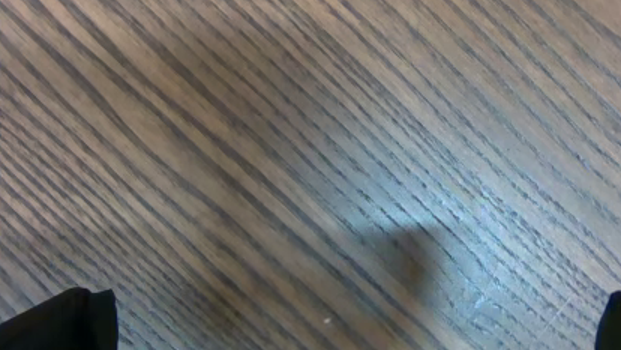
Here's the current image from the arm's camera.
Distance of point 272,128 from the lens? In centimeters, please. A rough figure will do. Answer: Point 272,128 has a depth from the camera of 15 cm.
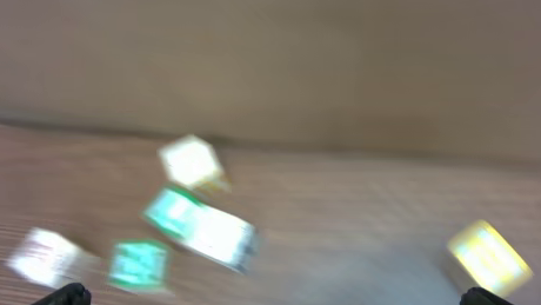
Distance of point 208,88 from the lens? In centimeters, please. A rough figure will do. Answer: Point 208,88 has a depth from the camera of 28 cm.
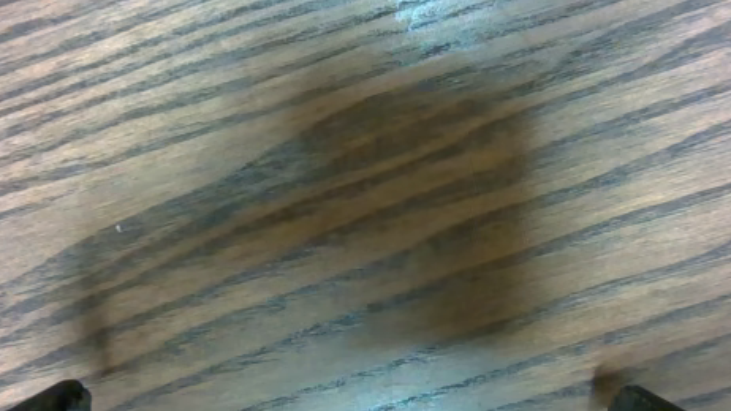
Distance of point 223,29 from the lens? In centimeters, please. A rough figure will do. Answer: Point 223,29 has a depth from the camera of 9 cm.
